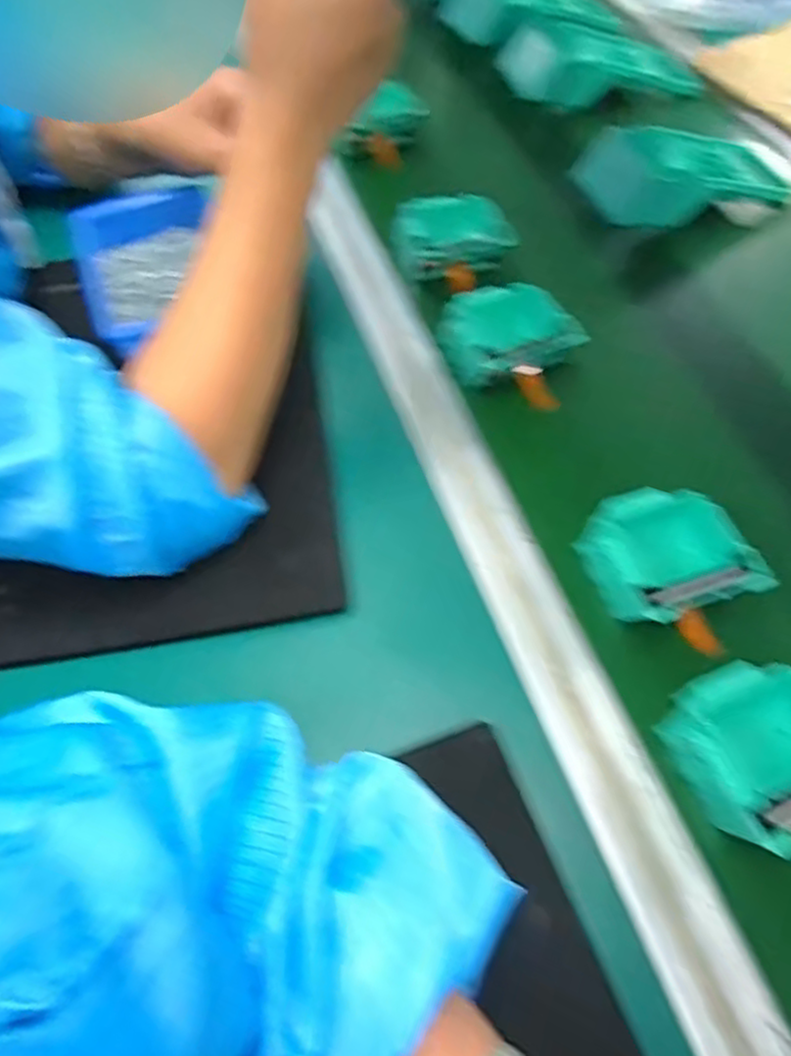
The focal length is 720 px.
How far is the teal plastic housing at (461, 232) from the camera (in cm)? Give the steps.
Edges: (390, 238), (518, 238)
Physical size ≈ 10.3 cm
Apparent size = 518 - 390 = 128 px
Depth = focal length · physical size / apparent size = 720 · 10.3 / 128 = 57.9 cm
